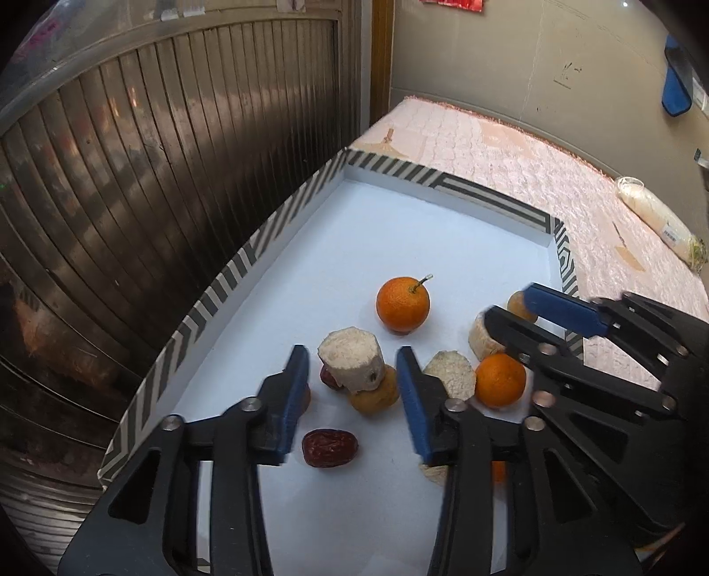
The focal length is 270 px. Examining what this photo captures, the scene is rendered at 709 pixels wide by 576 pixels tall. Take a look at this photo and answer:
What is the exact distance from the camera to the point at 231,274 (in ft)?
0.51

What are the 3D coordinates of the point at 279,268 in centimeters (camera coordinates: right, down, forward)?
(-5.2, -1.6, 19.5)

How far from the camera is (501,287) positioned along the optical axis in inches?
7.43

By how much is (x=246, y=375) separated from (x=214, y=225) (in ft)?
0.85

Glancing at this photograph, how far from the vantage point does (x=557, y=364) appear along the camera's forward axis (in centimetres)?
7.7

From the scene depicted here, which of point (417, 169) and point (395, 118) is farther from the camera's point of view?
point (395, 118)

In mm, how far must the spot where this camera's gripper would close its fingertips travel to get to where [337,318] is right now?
46

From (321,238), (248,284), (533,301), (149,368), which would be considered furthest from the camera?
(149,368)

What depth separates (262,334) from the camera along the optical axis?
16.5cm

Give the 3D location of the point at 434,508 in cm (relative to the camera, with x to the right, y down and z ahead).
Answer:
(4.5, 11.6, 10.5)

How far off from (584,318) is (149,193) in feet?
1.21

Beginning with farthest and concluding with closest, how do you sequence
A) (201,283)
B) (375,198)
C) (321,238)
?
(201,283), (375,198), (321,238)

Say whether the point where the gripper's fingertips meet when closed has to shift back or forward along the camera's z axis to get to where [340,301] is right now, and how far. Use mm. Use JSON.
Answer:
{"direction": "forward", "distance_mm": 50}

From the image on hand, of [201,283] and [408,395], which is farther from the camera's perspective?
[201,283]

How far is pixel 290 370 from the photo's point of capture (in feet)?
0.33

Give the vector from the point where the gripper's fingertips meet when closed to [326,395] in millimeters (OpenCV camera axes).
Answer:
(-13, 24, 14)

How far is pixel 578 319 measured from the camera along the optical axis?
10.6 cm

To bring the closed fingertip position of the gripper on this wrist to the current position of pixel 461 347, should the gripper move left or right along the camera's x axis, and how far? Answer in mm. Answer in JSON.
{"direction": "right", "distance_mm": 70}

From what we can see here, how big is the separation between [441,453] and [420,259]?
16.0cm

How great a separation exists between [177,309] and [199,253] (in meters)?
0.08

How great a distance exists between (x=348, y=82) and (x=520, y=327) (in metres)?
0.63

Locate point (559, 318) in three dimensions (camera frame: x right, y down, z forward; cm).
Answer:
(11.6, 1.6, 11.9)

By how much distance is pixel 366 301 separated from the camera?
18.1cm

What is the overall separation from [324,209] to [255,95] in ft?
0.78

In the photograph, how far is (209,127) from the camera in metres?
0.25

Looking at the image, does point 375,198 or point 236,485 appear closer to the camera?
point 236,485

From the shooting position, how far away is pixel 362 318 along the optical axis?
6.82 inches
